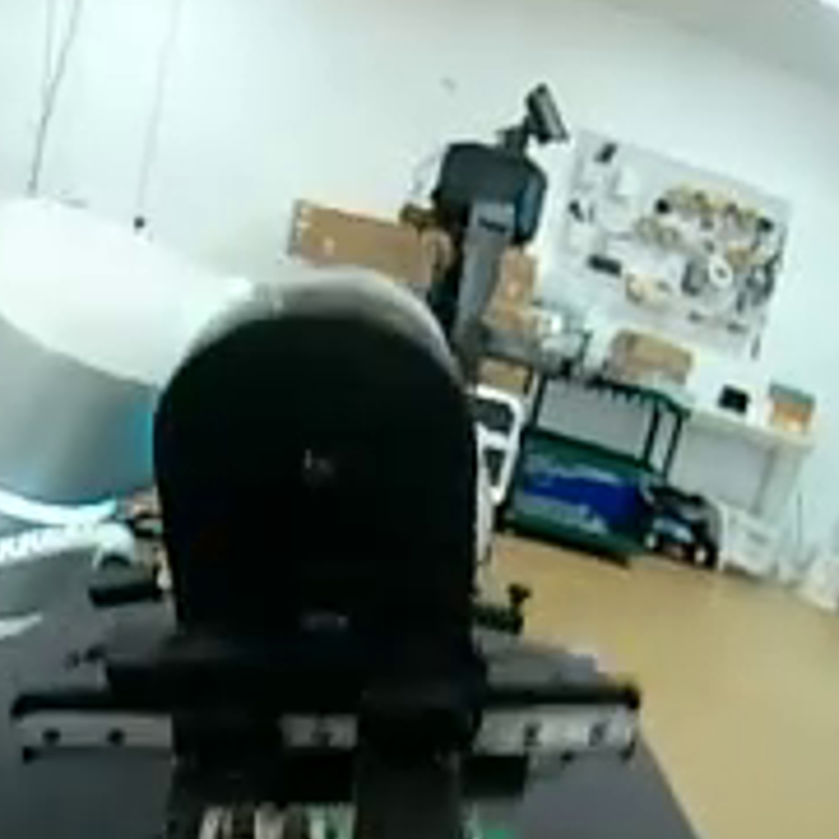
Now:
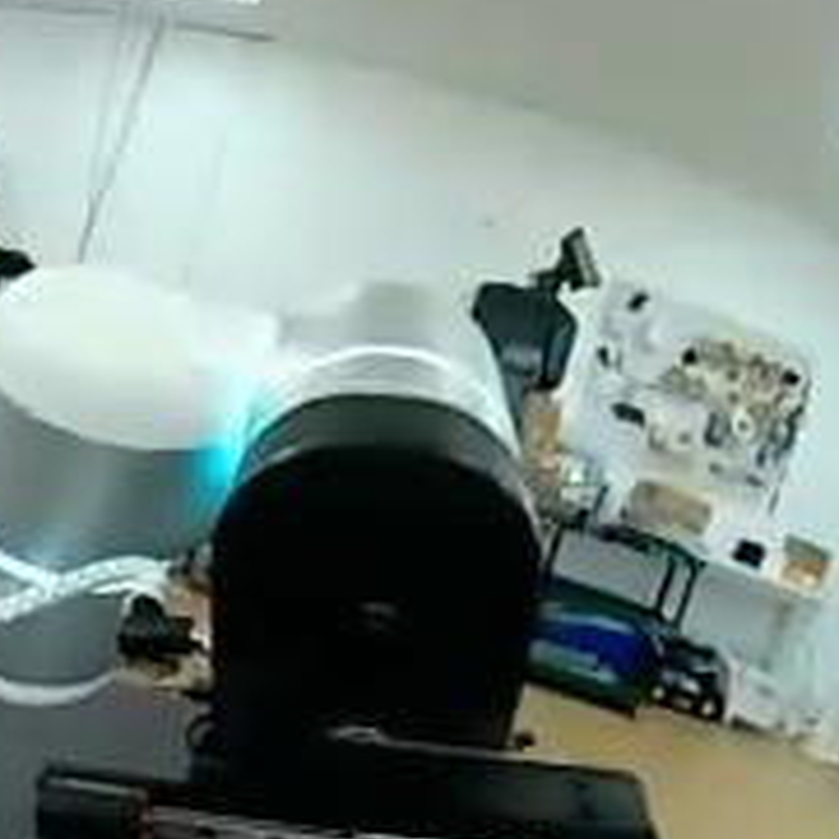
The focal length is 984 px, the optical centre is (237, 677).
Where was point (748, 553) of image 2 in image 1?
[732, 400]
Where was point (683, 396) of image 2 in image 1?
[658, 245]
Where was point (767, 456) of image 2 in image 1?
[746, 303]
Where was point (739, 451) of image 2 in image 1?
[718, 299]
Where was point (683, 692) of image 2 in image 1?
[676, 540]
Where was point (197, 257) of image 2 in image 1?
[157, 136]
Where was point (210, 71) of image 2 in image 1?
out of view
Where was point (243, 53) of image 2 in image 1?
out of view
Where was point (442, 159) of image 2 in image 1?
[399, 24]
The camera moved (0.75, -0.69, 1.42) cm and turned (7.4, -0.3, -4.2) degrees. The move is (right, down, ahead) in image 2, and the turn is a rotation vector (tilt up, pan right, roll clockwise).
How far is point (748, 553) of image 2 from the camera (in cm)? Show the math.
Match in image 1: (732, 400)
Lens distortion: too large to triangulate
Depth by eye ≈ 430.8 cm
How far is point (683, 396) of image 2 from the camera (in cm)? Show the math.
Match in image 1: (658, 245)
Lens distortion: too large to triangulate
Depth by eye ≈ 416.4 cm
